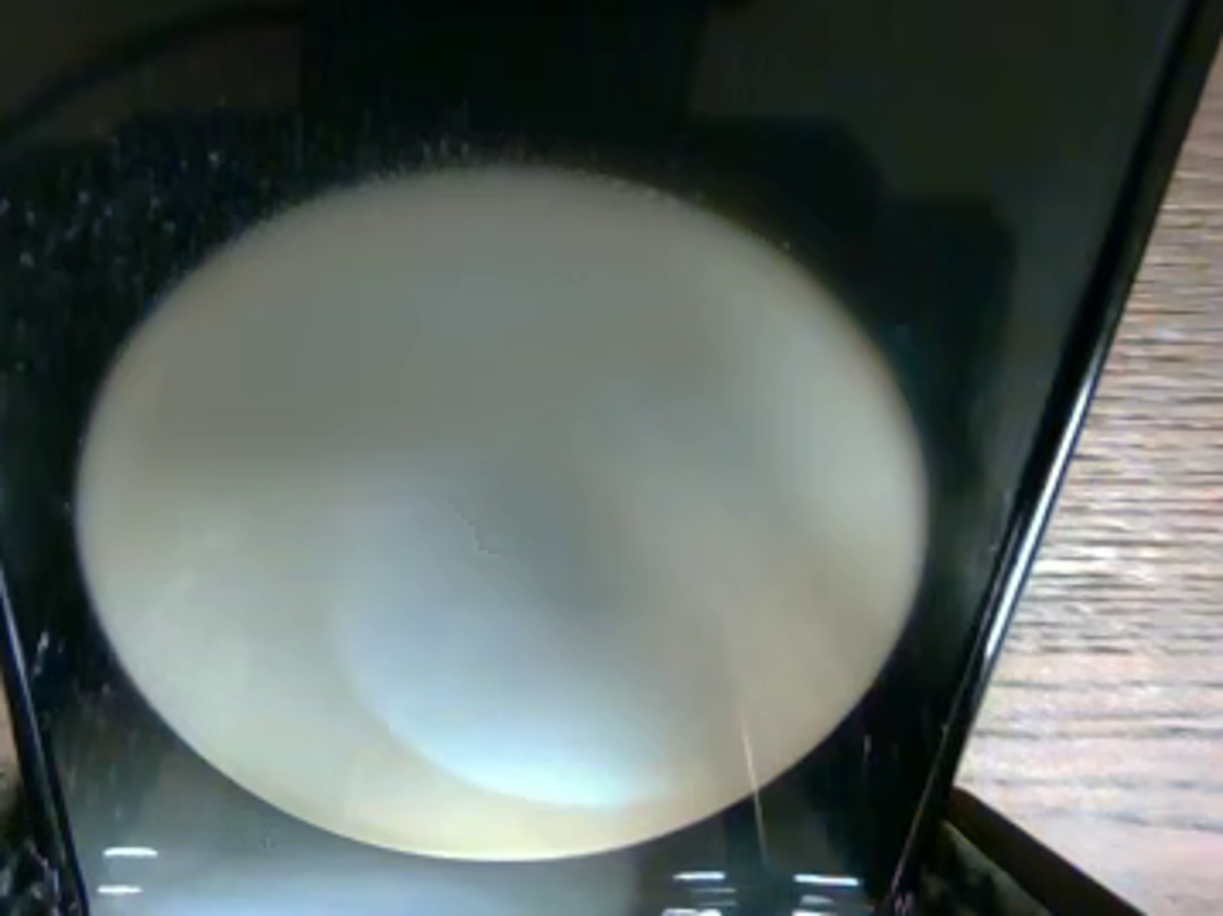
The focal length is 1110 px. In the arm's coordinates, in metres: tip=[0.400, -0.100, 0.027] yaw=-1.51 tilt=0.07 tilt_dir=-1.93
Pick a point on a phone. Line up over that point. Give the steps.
Phone: pixel (859, 35)
Going straight down, the gripper lands at: (489, 841)
Error right in the image ≈ 0.020 m
Error up in the image ≈ 0.066 m
Image right, in the arm's axes = (cos(yaw), sin(yaw)) = (cos(-1.51), sin(-1.51)) = (0.061, -0.998)
Image up, in the arm's axes = (-sin(yaw), cos(yaw)) = (0.998, 0.061)
Move = error right × image right + error up × image up = 0.020 × (0.061, -0.998) + 0.066 × (0.998, 0.061) = (0.067, -0.016) m
Target = tip + move = (0.400, -0.100) + (0.067, -0.016) = (0.467, -0.116) m
Length of the move = √(0.067² + (-0.016)²) = 0.069 m
Lined up before the move (within 0.02 m)? 0.069 ≥ 0.02, so no
